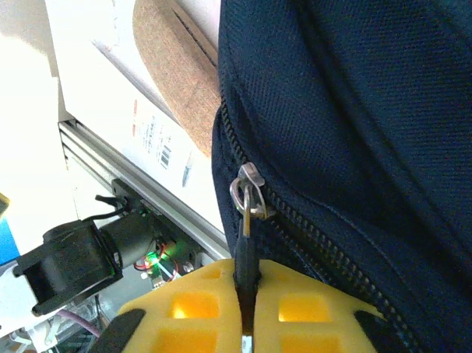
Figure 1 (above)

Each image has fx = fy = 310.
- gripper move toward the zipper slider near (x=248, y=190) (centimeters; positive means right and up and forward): (+0.0, +2.5, +1.0)
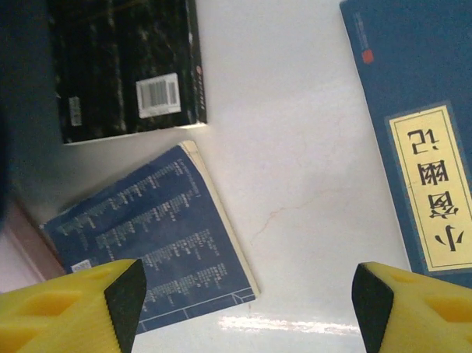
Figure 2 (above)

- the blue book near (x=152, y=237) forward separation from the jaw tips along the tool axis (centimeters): 13.1
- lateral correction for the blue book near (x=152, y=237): left
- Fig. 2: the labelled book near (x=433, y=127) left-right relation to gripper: right
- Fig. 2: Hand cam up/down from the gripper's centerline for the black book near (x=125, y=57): up
